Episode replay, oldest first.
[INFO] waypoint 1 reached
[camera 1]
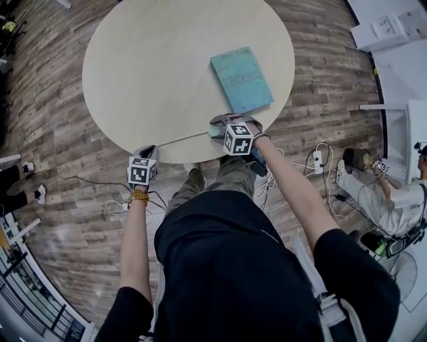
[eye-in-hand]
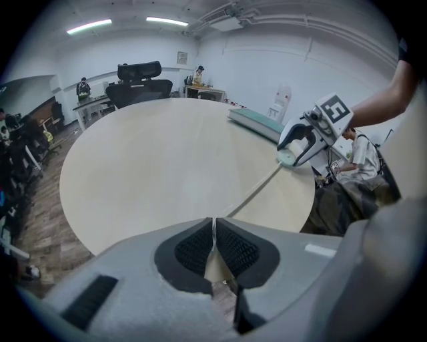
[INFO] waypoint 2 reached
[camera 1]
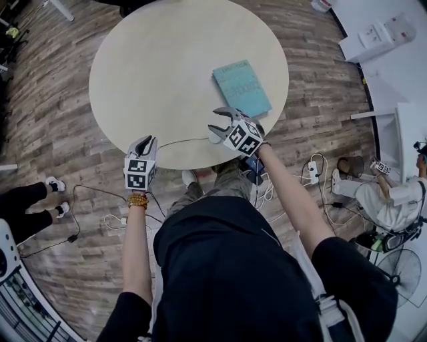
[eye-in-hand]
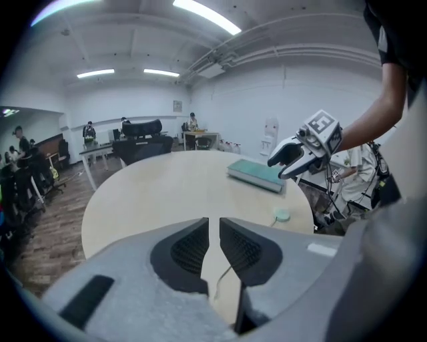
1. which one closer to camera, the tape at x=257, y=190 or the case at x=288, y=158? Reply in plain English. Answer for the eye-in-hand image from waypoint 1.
Looks like the tape.
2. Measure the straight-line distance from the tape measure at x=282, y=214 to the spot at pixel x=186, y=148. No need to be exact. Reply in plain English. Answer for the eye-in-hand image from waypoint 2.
I'd say 421 centimeters.
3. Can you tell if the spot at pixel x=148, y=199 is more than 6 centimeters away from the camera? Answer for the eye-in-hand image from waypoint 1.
Yep
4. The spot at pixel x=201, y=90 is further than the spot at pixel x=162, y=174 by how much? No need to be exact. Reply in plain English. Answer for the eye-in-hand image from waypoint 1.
My estimate is 237 centimeters.
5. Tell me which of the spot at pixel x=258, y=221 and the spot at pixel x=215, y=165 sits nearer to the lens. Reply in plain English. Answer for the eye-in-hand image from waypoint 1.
The spot at pixel x=258, y=221 is in front.
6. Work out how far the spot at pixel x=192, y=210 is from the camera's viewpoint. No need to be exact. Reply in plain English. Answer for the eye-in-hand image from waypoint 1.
Roughly 13 centimeters from the viewpoint.
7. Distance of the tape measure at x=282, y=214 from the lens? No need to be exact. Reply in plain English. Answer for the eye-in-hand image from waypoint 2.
About 26 centimeters.
